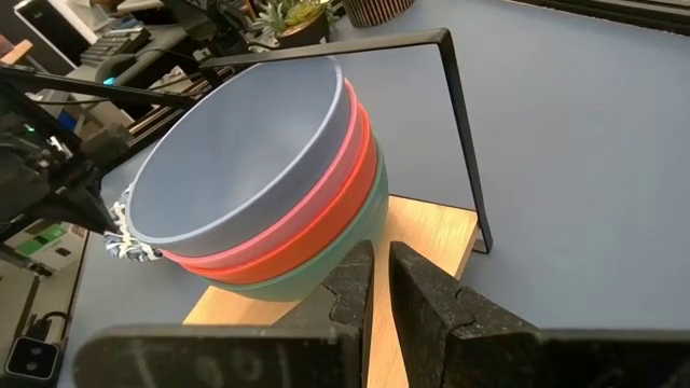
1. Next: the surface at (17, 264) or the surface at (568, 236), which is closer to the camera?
the surface at (568, 236)
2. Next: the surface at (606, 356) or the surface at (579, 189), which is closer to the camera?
the surface at (606, 356)
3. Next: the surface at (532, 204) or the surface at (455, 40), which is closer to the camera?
the surface at (532, 204)
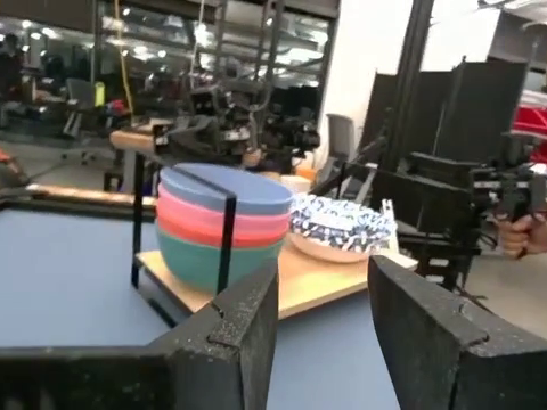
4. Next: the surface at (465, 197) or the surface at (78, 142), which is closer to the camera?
the surface at (465, 197)
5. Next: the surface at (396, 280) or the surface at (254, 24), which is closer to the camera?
the surface at (396, 280)
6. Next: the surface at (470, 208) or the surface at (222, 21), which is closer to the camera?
the surface at (470, 208)
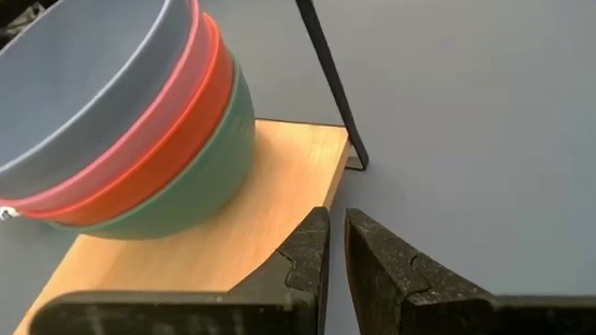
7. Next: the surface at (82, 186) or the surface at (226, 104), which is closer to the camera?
the surface at (82, 186)
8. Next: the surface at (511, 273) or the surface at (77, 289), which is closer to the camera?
the surface at (511, 273)
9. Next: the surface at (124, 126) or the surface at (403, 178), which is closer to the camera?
the surface at (124, 126)
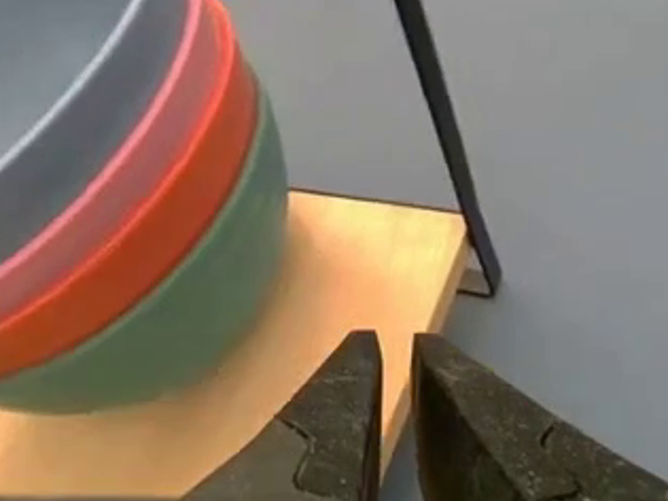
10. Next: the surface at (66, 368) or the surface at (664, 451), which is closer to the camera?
the surface at (66, 368)
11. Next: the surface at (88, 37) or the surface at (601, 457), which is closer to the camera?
the surface at (601, 457)
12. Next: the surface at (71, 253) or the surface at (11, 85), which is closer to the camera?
the surface at (71, 253)
